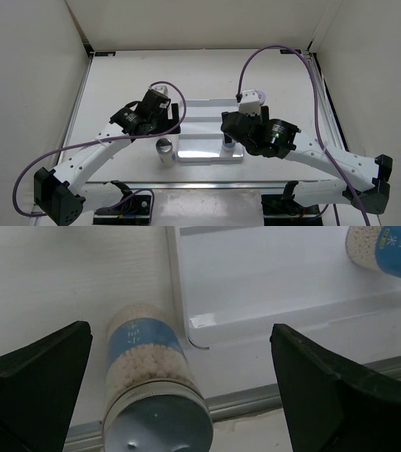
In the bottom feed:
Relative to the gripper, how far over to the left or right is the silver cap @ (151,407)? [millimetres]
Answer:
14mm left
